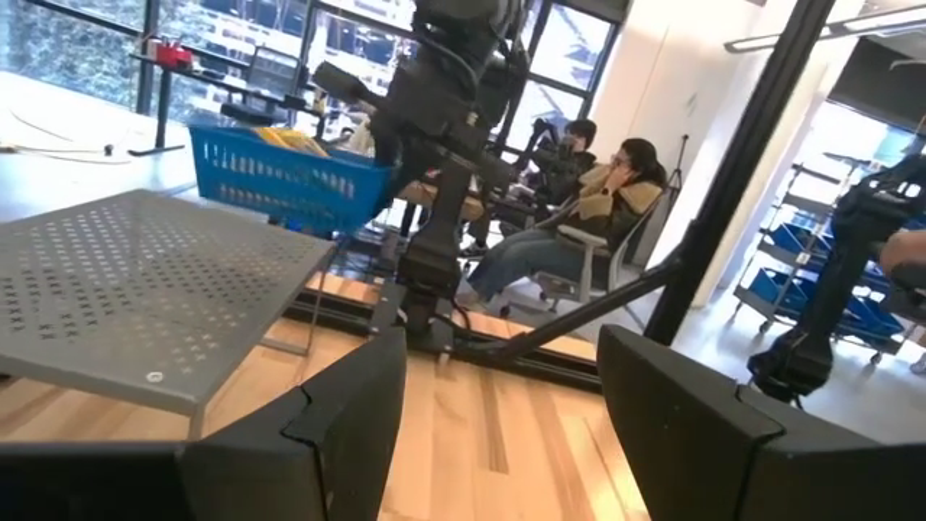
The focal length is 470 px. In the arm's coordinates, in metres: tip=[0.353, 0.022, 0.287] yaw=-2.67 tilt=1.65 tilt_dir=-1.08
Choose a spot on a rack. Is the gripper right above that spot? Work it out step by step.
Rack: at (132, 291)
Going straight down, the gripper lands: below the picture
Error right in the picture ≈ -0.231 m
Error up in the picture ≈ 0.225 m
Picture right, in the arm's axes = (cos(yaw), sin(yaw)) = (cos(-2.67), sin(-2.67)) = (-0.891, -0.454)
Picture up, in the arm's axes = (-sin(yaw), cos(yaw)) = (0.454, -0.891)
Move = error right × picture right + error up × picture up = -0.231 × (-0.891, -0.454) + 0.225 × (0.454, -0.891) = (0.308, -0.096) m
Target = tip + move = (0.353, 0.022) + (0.308, -0.096) = (0.661, -0.074) m
Length of the move = √(0.308² + (-0.096)²) = 0.323 m
Lined up (within 0.02 m)? 0.323 ≥ 0.02, so no
